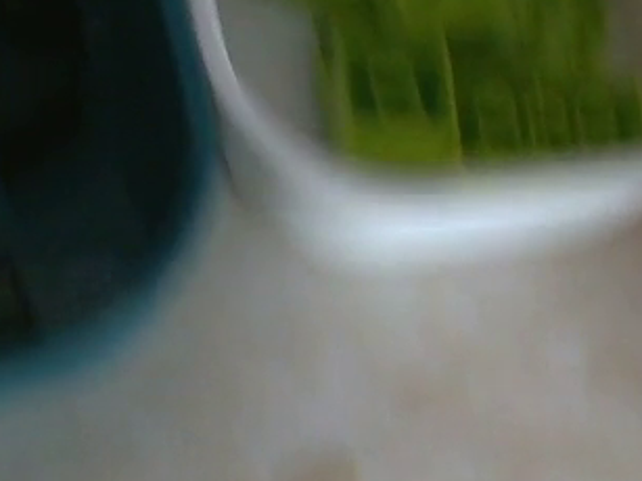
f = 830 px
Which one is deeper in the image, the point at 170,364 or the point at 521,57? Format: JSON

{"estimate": "point at 521,57"}

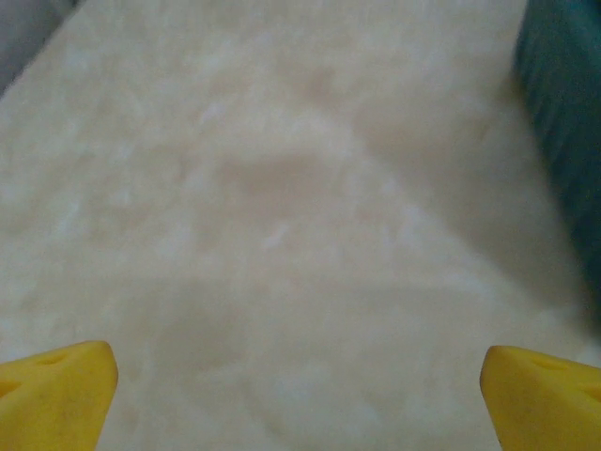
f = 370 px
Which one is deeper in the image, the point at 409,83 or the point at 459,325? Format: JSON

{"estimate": "point at 409,83"}

